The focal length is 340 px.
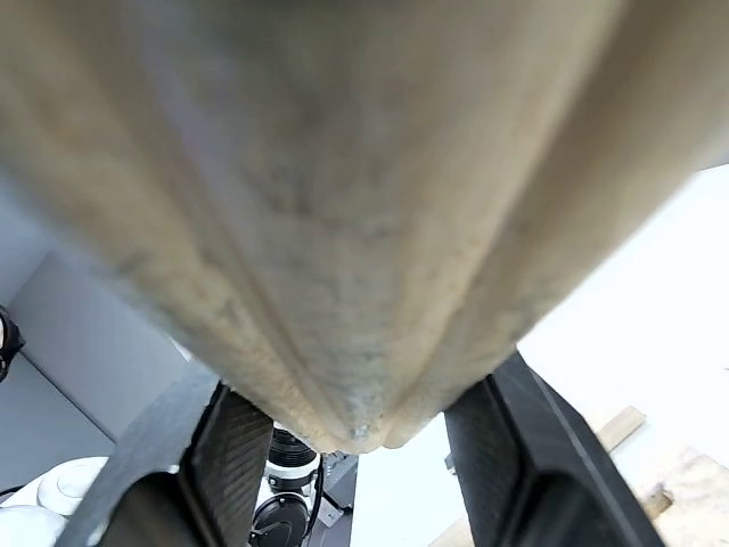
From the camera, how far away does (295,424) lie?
7.9 centimetres

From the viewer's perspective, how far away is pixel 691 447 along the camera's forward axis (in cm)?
20.8

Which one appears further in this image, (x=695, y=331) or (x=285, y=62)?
(x=695, y=331)

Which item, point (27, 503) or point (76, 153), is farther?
point (27, 503)

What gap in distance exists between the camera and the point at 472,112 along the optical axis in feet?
0.10

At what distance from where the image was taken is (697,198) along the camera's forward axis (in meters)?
0.44

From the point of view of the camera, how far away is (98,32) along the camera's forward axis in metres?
0.03

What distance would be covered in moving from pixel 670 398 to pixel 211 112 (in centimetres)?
36.9

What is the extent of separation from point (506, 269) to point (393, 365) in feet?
0.08

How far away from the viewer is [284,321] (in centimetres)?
4.9

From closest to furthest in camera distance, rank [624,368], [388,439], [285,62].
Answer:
[285,62] < [388,439] < [624,368]

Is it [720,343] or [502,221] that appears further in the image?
[720,343]

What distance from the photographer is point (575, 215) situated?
37mm

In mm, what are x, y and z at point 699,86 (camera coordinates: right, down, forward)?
(29, -18, 29)

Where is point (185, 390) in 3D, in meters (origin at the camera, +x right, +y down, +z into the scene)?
(-0.033, 0.018, 0.065)

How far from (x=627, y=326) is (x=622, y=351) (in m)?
0.04

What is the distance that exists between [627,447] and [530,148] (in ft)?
1.10

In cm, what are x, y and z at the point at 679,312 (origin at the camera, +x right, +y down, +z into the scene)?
(30.4, 1.7, 33.0)

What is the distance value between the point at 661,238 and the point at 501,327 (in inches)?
21.06

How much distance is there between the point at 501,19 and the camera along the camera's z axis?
0.03 m

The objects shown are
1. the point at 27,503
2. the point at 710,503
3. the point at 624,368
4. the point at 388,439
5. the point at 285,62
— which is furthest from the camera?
the point at 624,368

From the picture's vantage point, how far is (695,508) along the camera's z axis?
18.2 cm
